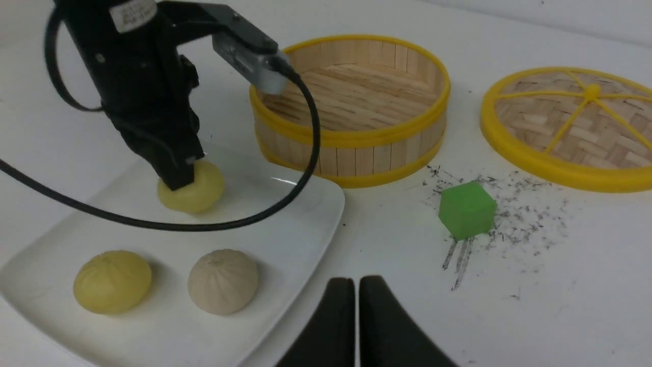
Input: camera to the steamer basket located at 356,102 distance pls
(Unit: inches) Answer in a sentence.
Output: From the lens, the steamer basket located at 356,102 is about 21.7 inches away.
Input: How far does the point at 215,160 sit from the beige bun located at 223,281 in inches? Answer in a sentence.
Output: The distance separating the beige bun located at 223,281 and the point at 215,160 is roughly 7.5 inches.
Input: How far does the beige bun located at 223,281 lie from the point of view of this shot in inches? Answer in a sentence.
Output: The distance between the camera and the beige bun located at 223,281 comes out to 13.7 inches.
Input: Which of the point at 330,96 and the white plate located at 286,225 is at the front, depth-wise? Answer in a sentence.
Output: In the depth comparison of the point at 330,96 and the white plate located at 286,225, the closer one is the white plate located at 286,225.
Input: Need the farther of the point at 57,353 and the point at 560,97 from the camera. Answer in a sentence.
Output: Of the point at 57,353 and the point at 560,97, the more distant from the viewpoint is the point at 560,97.
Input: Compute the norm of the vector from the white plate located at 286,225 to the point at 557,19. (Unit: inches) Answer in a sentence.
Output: The distance from the white plate located at 286,225 to the point at 557,19 is 22.5 inches.
